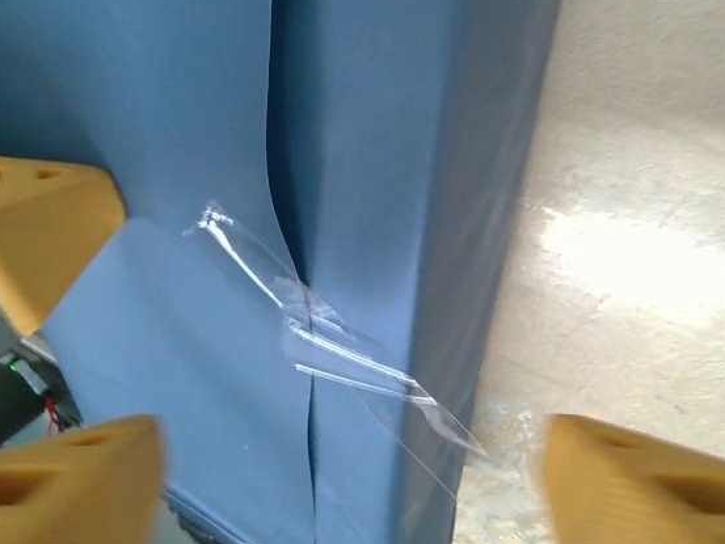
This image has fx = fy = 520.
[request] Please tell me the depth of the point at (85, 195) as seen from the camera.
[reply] around 4.6 in
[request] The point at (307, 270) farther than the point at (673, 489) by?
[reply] around 0.9 in
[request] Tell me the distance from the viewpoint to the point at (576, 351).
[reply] around 6.5 in
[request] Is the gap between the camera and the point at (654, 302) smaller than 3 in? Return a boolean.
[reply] false
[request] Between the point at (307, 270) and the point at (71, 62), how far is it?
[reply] around 2.5 in
